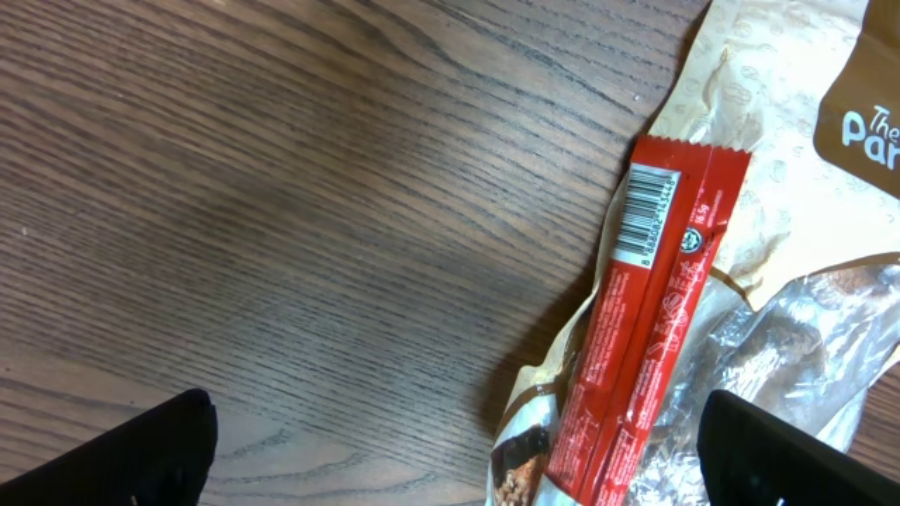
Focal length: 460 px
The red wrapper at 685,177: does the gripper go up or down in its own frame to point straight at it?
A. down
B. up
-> B
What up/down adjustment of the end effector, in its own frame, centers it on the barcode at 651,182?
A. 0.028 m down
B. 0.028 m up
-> B
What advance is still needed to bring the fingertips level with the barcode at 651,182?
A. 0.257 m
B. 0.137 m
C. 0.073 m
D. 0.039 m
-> C
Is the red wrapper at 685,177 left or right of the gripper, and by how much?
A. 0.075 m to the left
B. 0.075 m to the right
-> B
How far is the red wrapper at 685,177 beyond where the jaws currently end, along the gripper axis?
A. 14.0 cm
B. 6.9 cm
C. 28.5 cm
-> B
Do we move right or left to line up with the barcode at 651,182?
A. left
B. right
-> B
